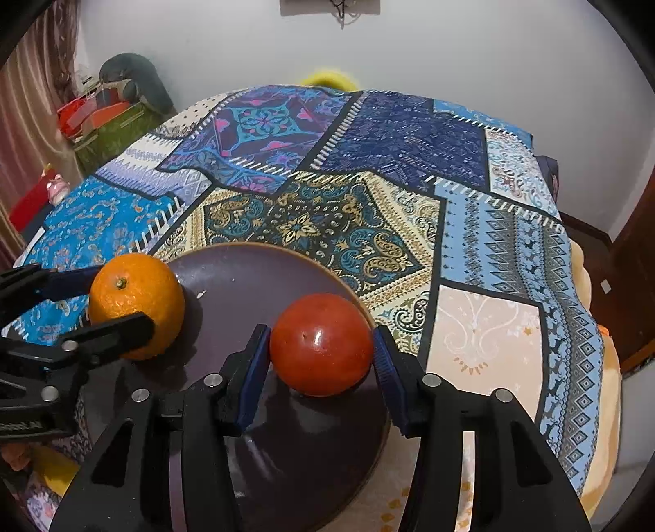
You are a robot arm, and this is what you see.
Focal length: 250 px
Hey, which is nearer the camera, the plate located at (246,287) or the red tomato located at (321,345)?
red tomato
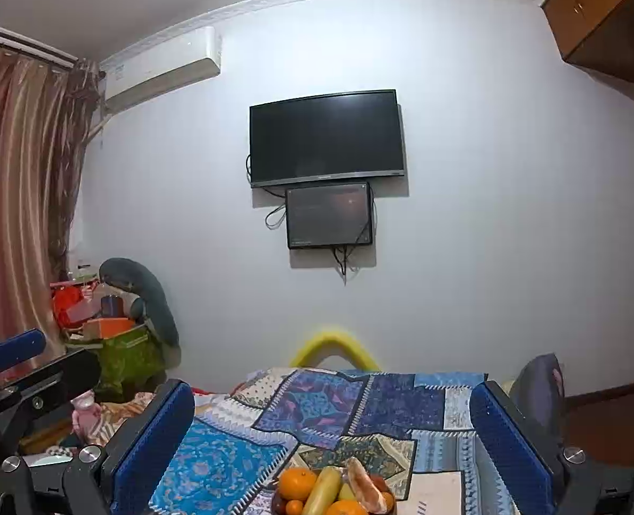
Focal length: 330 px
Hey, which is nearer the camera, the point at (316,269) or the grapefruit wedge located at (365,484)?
grapefruit wedge located at (365,484)
